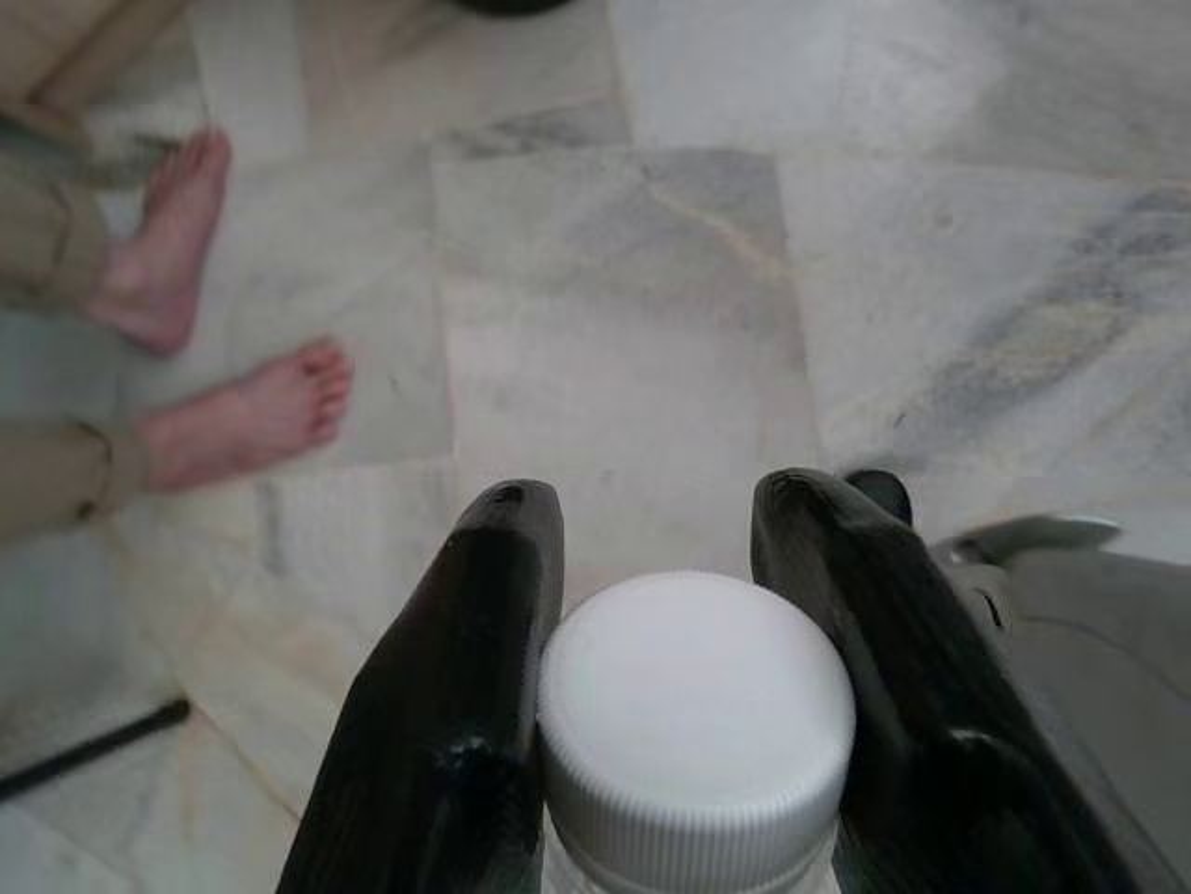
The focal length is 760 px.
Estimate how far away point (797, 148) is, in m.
0.675
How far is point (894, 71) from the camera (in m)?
0.664
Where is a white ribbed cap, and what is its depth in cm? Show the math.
Position in the image: (696, 725)
Opposite edges: (540, 732), (853, 732)
Size in the image = 853 - 540 = 313 px
Physical size ≈ 2.6 cm
Distance from the camera = focal length * physical size / size in the image = 760 * 2.6 / 313 = 6.3 cm
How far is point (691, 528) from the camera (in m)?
0.650
